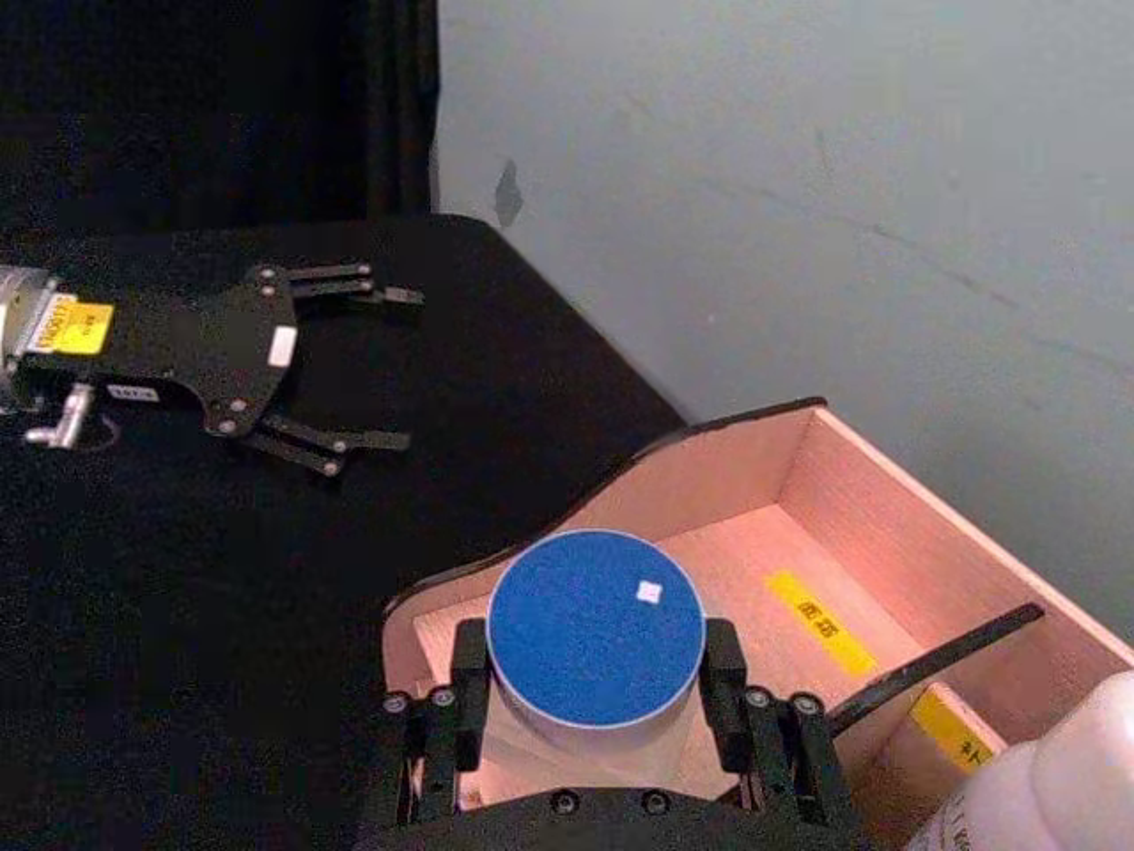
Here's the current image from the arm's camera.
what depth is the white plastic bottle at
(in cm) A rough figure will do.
about 12 cm
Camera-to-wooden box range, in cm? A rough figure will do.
about 29 cm
